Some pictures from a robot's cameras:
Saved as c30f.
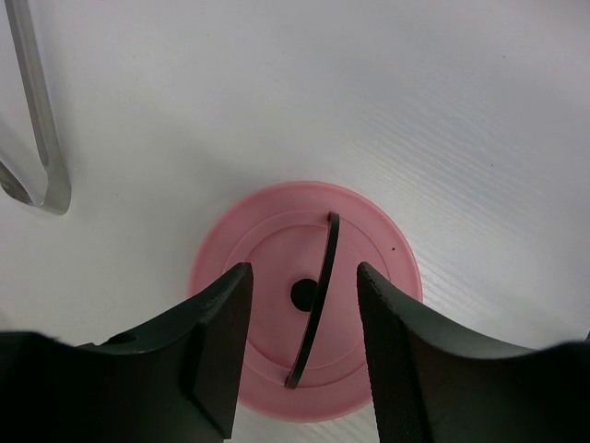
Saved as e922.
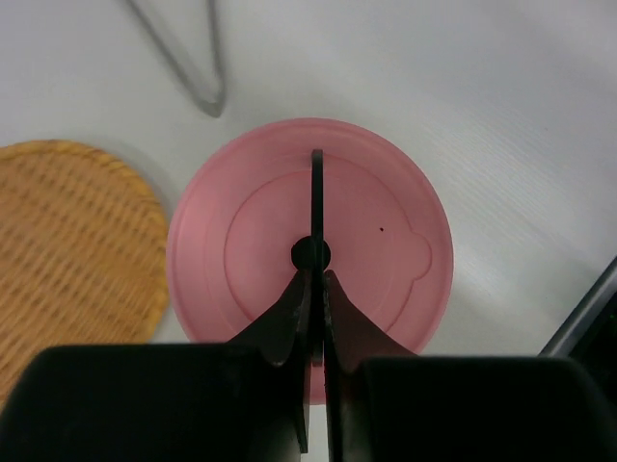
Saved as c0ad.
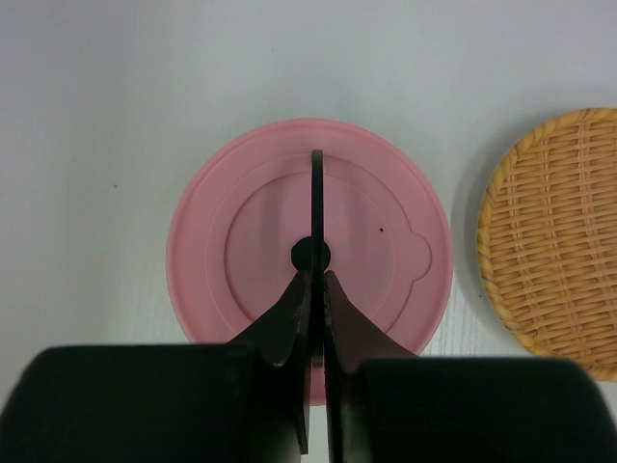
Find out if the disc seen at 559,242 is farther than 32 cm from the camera no
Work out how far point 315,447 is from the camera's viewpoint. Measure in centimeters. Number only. 10.3
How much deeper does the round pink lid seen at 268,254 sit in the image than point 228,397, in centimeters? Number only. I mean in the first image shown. 7.9
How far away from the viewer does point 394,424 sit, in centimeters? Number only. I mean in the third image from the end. 8.3
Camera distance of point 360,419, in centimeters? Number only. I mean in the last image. 3.0
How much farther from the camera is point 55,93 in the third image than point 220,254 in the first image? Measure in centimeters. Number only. 6.7
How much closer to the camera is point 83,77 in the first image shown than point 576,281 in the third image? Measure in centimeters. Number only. 4.1
